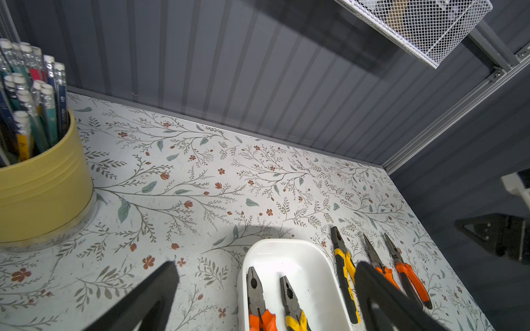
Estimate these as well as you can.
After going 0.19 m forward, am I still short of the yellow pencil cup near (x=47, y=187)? No
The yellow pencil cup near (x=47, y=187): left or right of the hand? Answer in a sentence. In the photo, the yellow pencil cup near (x=47, y=187) is found to the left of the gripper.
